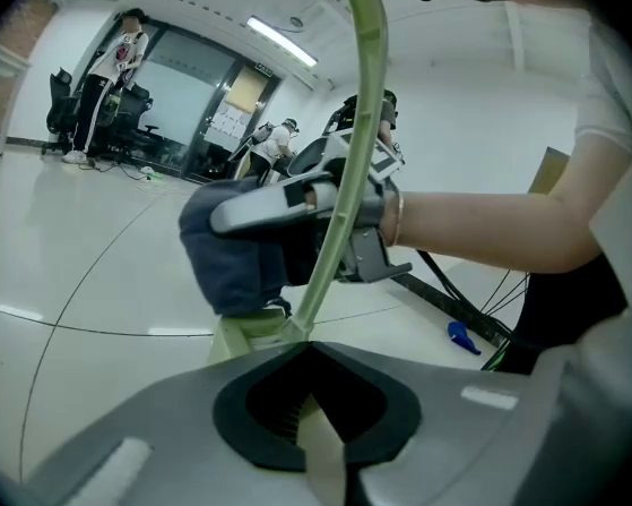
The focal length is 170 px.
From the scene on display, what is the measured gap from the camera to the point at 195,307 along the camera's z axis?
23.0 cm

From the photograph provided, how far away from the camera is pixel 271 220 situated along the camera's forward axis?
0.124 m

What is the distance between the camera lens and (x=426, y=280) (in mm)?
1240

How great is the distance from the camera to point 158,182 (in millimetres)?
1136

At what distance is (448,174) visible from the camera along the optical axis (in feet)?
4.008

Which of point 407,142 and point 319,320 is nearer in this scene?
point 319,320

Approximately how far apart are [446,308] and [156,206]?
1868mm

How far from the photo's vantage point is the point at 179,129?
201.0 cm

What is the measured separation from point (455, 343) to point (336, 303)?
0.560 meters

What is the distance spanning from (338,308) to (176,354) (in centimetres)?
39.0

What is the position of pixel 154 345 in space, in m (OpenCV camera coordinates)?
(-0.189, 0.108, 0.135)

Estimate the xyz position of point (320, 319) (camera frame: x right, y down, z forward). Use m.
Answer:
(0.011, 0.151, 0.369)

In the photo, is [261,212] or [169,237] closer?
[261,212]

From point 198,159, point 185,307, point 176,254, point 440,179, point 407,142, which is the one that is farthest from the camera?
point 198,159

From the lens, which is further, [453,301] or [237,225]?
[453,301]

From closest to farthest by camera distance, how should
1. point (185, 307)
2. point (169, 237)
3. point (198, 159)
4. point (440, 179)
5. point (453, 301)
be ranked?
1. point (185, 307)
2. point (169, 237)
3. point (453, 301)
4. point (440, 179)
5. point (198, 159)

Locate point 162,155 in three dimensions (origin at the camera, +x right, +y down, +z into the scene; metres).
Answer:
(-2.538, -1.682, 2.023)

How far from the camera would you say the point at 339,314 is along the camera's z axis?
0.426 metres

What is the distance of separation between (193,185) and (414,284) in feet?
10.002

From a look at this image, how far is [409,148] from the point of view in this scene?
149.2 centimetres

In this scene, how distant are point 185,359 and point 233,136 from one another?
3581mm

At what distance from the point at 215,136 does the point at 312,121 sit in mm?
1778

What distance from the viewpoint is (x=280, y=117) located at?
265.9 centimetres
